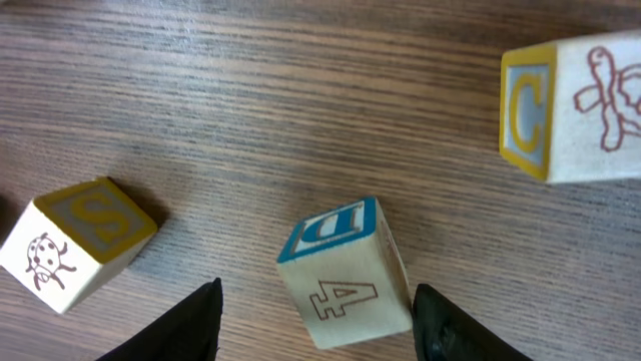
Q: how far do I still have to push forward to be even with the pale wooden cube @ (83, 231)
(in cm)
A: approx. 1.7 centimeters
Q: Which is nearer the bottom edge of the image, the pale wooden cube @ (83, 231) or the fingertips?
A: the fingertips
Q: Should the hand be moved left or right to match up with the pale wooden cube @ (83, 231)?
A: left
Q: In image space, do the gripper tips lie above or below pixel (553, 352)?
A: above
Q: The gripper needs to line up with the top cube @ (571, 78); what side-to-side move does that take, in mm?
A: 54 millimeters right
